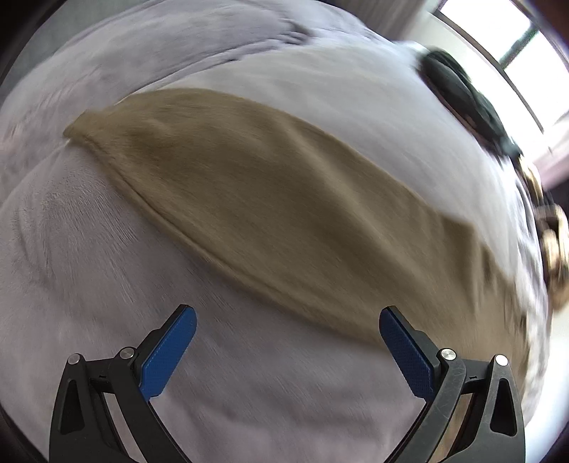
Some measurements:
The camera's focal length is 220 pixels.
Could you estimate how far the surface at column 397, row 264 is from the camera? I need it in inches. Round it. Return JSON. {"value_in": 5}
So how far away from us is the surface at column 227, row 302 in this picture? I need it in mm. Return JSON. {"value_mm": 106}
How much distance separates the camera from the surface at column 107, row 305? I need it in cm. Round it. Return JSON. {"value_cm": 9}
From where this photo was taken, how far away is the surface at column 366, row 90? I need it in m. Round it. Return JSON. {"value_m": 0.20}
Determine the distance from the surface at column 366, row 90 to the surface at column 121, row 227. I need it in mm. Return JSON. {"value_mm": 274}
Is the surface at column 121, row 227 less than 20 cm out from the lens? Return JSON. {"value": true}
